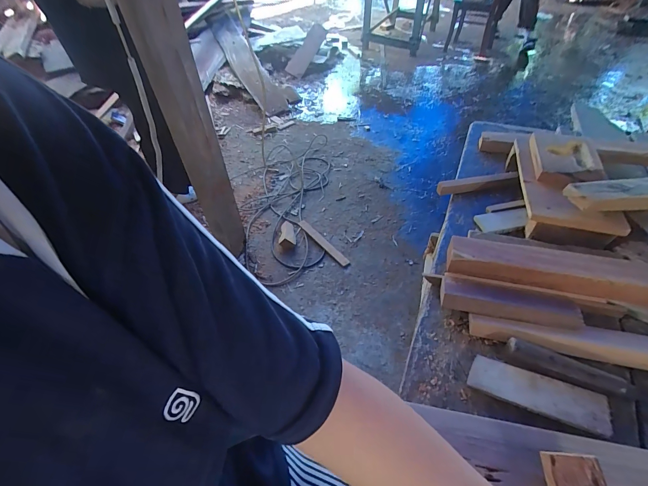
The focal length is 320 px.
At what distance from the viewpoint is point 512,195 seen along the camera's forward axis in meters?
0.670

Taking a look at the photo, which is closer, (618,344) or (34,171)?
(34,171)

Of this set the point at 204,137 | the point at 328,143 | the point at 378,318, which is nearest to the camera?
the point at 204,137

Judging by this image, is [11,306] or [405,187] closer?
[11,306]

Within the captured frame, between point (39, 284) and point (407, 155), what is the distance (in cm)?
232.8

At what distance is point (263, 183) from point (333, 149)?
2.021 feet

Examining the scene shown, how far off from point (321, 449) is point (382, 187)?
1791 millimetres

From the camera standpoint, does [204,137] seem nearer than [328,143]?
Yes

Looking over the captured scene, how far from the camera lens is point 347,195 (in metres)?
1.878

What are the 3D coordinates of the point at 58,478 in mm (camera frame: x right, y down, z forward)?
(-110, 97, 133)

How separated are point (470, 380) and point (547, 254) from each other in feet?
0.787

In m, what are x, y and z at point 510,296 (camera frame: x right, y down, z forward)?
(0.282, 0.081, 0.486)

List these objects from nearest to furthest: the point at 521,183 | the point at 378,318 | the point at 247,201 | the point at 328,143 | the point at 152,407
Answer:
1. the point at 152,407
2. the point at 521,183
3. the point at 378,318
4. the point at 247,201
5. the point at 328,143

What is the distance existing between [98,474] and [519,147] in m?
0.864

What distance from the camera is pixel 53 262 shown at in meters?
0.138

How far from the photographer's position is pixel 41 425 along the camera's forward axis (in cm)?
13.1

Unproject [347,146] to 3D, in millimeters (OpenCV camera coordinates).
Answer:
(168, -685, 2286)

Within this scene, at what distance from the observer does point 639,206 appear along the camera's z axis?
21.59 inches

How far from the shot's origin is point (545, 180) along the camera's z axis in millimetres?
605

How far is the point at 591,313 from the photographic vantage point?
19.18 inches

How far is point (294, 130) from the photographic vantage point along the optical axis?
2564 mm

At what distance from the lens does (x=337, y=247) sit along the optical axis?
5.136ft

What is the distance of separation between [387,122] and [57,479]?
2.842m
